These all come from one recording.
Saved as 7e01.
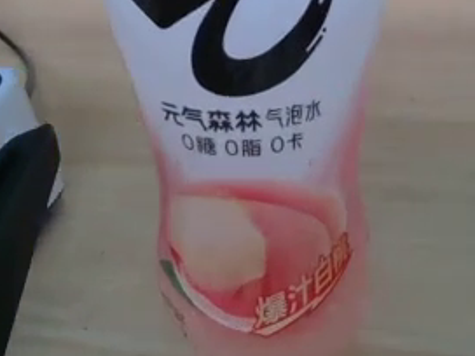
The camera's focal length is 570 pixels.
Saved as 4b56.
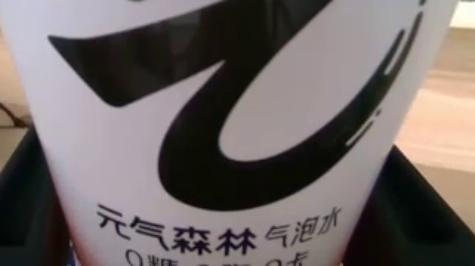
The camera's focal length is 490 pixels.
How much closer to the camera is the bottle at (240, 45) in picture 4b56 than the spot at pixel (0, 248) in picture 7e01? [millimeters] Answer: 34 millimetres
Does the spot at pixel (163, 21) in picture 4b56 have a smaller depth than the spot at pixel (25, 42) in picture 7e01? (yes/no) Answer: yes
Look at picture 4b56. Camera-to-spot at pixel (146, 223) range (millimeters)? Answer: about 74 millimetres
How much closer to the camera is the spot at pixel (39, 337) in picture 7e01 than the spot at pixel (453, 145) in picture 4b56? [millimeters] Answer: 283 millimetres
